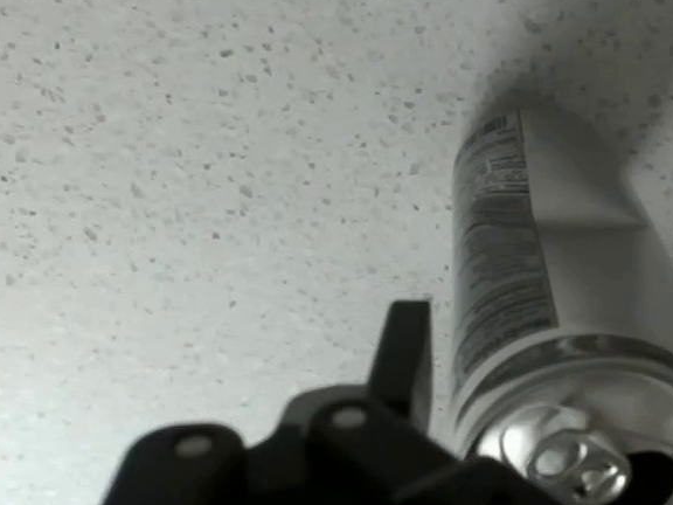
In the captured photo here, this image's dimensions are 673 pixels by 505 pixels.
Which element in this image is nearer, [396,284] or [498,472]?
[498,472]

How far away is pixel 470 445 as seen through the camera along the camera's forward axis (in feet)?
0.553

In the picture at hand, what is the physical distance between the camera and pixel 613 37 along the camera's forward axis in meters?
0.272

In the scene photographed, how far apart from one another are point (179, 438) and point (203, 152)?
20.5 centimetres

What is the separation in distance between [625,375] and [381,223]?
0.163m

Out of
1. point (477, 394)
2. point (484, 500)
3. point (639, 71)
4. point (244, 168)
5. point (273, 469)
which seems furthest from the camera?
point (244, 168)

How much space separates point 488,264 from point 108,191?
166mm

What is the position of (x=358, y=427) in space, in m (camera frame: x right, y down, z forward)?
(0.003, 0.023, 0.116)

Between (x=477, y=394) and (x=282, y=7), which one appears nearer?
(x=477, y=394)

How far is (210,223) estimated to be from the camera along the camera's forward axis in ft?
1.052

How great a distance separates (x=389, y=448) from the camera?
0.111 m

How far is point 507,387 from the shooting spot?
163mm

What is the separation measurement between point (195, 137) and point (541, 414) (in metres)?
0.183

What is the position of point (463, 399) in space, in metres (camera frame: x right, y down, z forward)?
(0.026, 0.030, 0.171)

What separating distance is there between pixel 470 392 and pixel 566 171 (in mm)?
93

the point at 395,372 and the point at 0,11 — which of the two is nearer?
the point at 395,372

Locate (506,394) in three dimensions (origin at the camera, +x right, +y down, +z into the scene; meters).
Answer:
(0.033, 0.028, 0.163)

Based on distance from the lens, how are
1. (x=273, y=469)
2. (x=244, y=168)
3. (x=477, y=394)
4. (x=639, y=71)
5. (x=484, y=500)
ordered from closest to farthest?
(x=484, y=500) < (x=273, y=469) < (x=477, y=394) < (x=639, y=71) < (x=244, y=168)

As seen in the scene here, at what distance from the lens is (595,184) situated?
23.4 centimetres

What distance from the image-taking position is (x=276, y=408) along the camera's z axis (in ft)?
1.166

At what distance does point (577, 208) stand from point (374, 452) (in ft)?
0.425

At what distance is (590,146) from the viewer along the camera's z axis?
267 millimetres

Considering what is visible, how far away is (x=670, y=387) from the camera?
6.24 inches
